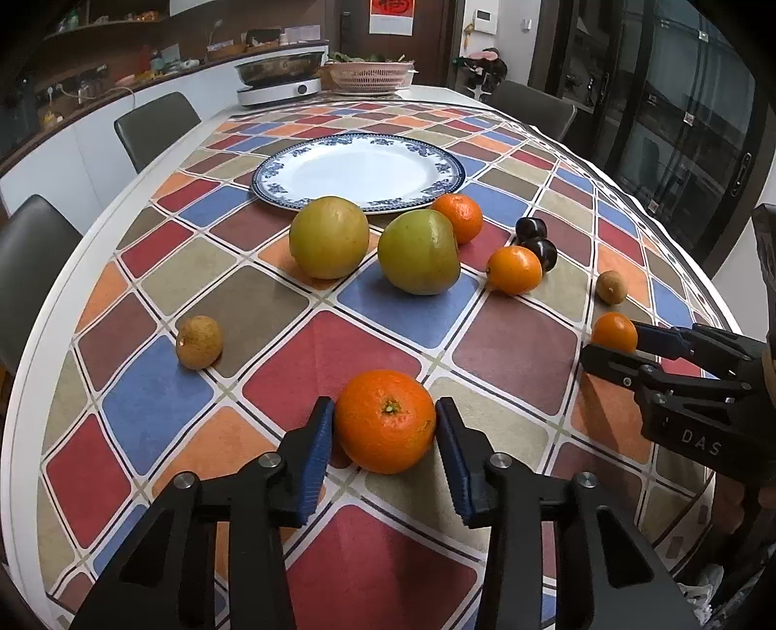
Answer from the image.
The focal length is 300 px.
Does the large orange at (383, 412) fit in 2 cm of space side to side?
No.
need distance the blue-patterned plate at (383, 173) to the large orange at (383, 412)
Around 25.7 cm.
